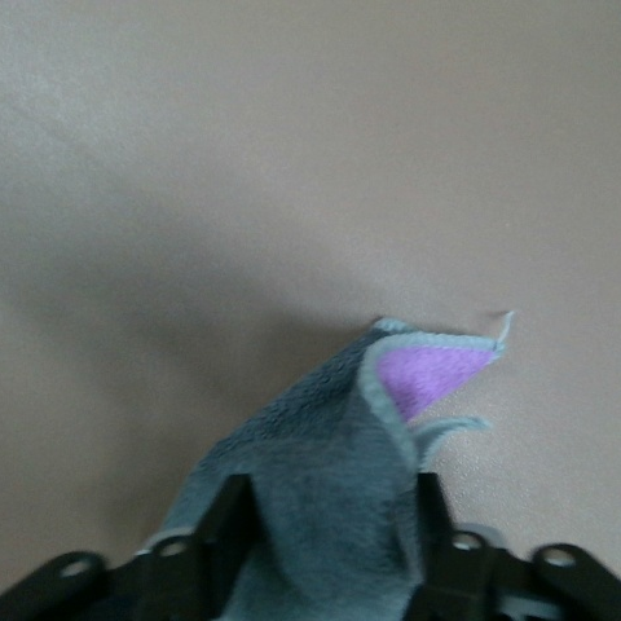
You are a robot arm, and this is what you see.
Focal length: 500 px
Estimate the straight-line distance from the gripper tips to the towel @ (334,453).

about 0.023 metres

